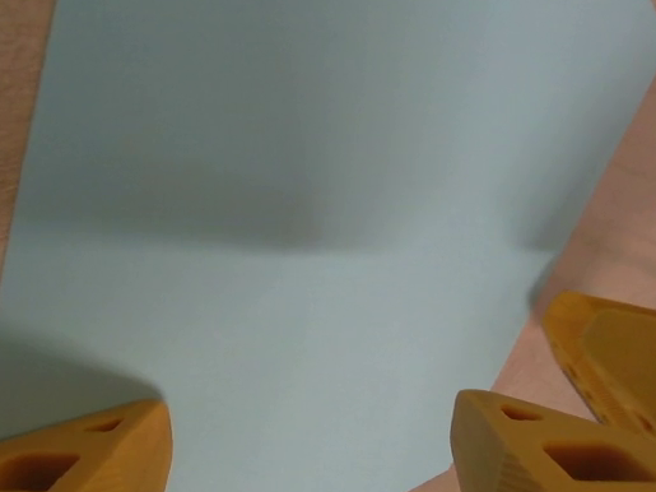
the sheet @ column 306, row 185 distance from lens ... 3.6 inches
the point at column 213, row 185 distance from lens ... 3.0 inches
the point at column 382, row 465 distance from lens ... 7.0 inches
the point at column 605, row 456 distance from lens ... 2.9 inches
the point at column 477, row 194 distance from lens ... 5.3 inches
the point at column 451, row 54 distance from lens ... 4.0 inches
